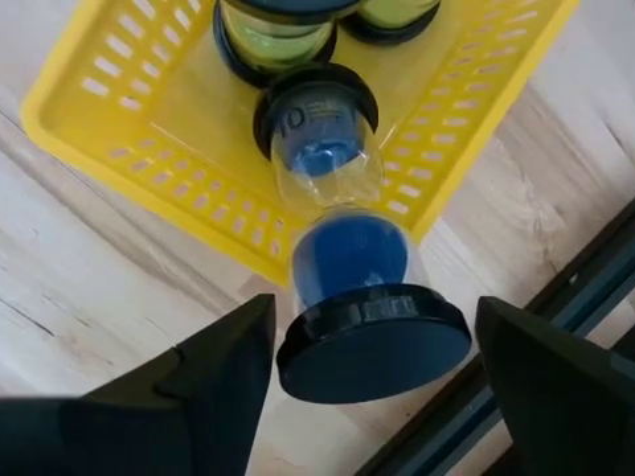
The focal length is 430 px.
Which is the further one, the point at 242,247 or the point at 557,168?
the point at 557,168

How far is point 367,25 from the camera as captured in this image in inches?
6.61

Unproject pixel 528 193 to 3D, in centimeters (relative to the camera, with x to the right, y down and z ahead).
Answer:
(10.0, -2.1, 19.8)

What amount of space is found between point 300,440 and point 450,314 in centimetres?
14.3

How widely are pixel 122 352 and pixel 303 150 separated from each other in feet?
0.41

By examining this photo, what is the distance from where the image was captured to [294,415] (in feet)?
0.66

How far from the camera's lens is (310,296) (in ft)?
0.34

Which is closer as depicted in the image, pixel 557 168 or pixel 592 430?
pixel 592 430

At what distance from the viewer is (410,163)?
16.0cm

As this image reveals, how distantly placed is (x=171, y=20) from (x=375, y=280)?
0.11 metres

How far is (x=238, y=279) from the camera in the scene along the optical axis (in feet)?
0.62

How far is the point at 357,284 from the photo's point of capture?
0.10 m

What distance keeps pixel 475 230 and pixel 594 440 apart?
14.4 centimetres

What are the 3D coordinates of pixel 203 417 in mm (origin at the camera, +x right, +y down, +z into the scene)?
(-17, 27, 65)

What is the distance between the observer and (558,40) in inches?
7.36

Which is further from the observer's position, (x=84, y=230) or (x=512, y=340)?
(x=84, y=230)

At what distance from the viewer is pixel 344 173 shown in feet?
0.41
